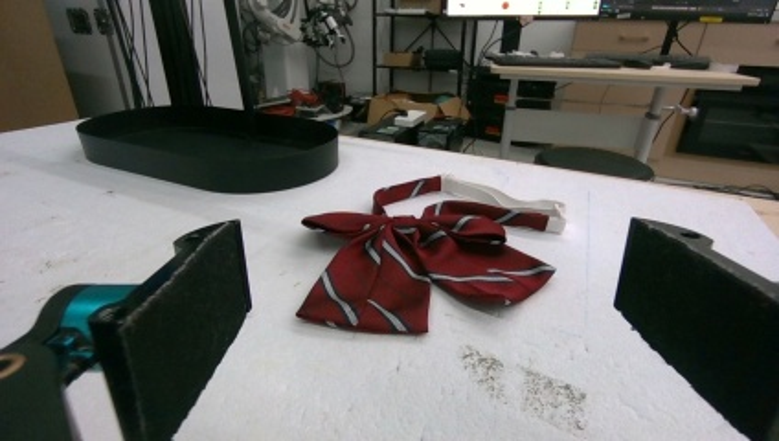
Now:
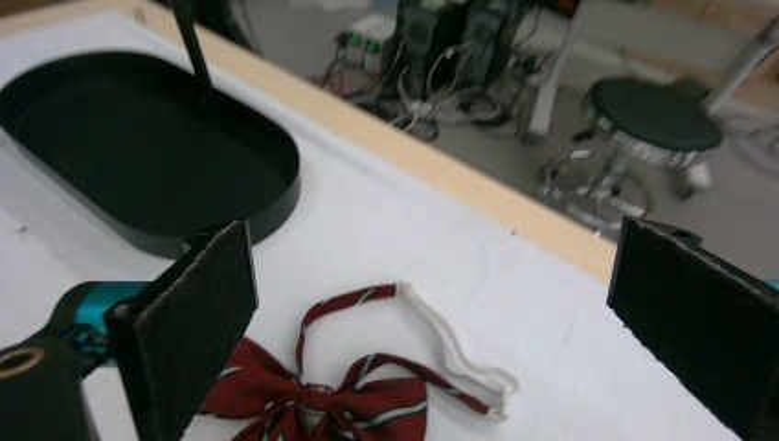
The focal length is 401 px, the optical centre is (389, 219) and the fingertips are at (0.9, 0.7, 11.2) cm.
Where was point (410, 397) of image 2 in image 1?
[481, 217]
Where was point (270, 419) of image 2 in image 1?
[370, 238]
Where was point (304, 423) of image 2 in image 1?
[399, 234]
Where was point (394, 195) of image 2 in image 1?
[414, 157]
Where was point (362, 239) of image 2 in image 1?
[400, 172]
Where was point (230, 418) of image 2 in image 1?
[336, 236]
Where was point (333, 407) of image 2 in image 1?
[421, 222]
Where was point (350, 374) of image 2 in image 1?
[427, 211]
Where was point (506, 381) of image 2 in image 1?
[553, 203]
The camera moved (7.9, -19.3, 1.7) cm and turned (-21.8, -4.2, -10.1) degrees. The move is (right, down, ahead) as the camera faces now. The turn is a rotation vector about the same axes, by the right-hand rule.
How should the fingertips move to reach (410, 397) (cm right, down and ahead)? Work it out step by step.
Same point in image 1: (481, 217)
Lens distortion: small
With the camera's turn undone = (481, 217) rotated by (21.8, 4.2, 10.1) degrees = (534, 77)
Parallax in y = 77 - 397 = -320 px
Pixels from centre = 77 - 219 = -142 px
Depth = (focal length * move down - pixels from centre * move ahead) / parallax = (401 * (-19.3) - (-142) * 1.7) / (-320) = (-7739.3 - (-241.4)) / (-320) = -7497.9 / (-320) = 23.4 cm
Right of the camera = (x - centre x) * depth / focal length = (410 - 389) * 23.4 / 401 = 1.2 cm
Down from the camera = (y - centre y) * depth / focal length = (397 - 219) * 23.4 / 401 = 10.4 cm
From the fingertips = (right, down, depth) - fingertips = (1.2, 10.4, 23.4) - (0.9, 0.7, 11.2) = (0.3, 9.7, 12.2) cm
Between the fingers? no
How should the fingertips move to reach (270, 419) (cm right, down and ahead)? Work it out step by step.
Same point in image 1: (370, 238)
Lens distortion: small
With the camera's turn undone = (370, 238) rotated by (21.8, 4.2, 10.1) degrees = (410, 80)
Parallax in y = 80 - 419 = -339 px
Pixels from centre = 80 - 219 = -139 px
Depth = (focal length * move down - pixels from centre * move ahead) / parallax = (401 * (-19.3) - (-139) * 1.7) / (-339) = (-7739.3 - (-236.3)) / (-339) = -7503 / (-339) = 22.1 cm
Right of the camera = (x - centre x) * depth / focal length = (270 - 389) * 22.1 / 401 = -6.6 cm
Down from the camera = (y - centre y) * depth / focal length = (419 - 219) * 22.1 / 401 = 11.0 cm
From the fingertips = (right, down, depth) - fingertips = (-6.6, 11.0, 22.1) - (0.9, 0.7, 11.2) = (-7.5, 10.3, 10.9) cm
Between the fingers? no
